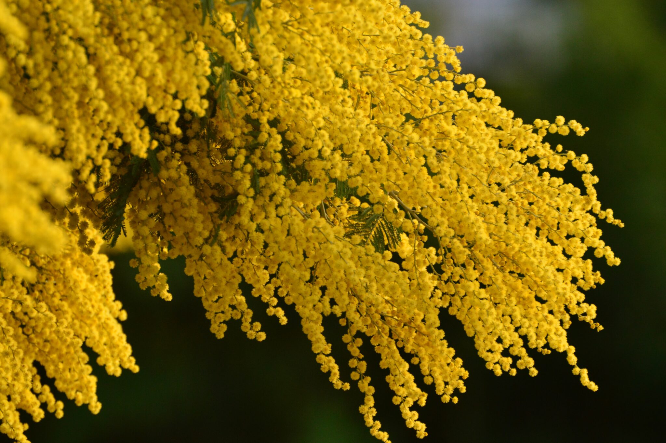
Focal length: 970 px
> So how far away from us is the green leaflet at pixel <373, 229> in this picture? In meters, please. Just the number.
0.671
> distance camera the spot at pixel <480, 324>
In meters, please. Just the number.
0.634
> Distance of the spot at pixel <337, 115> from the lens? In meters, please. Just the number.
0.609
> The spot at pixel <216, 140> — depth? In meters, please. Just the number.
0.640
> Where along the depth axis is the spot at pixel <34, 324>, counting from the camera? In meters, please. Just the number.
0.676
